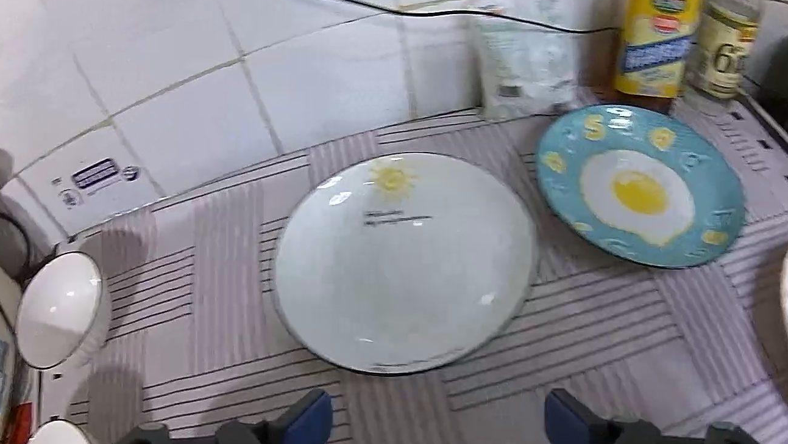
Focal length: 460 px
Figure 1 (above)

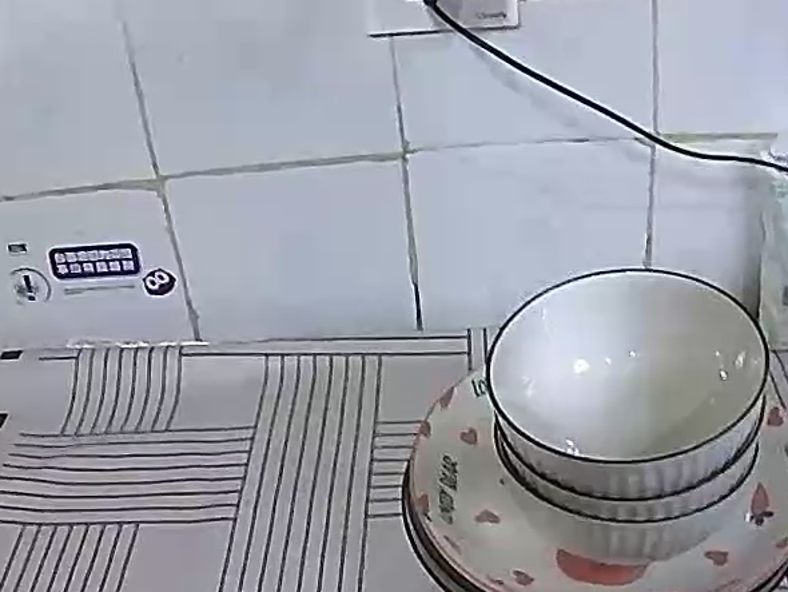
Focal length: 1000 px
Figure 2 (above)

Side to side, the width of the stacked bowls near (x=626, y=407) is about 11.5 cm.
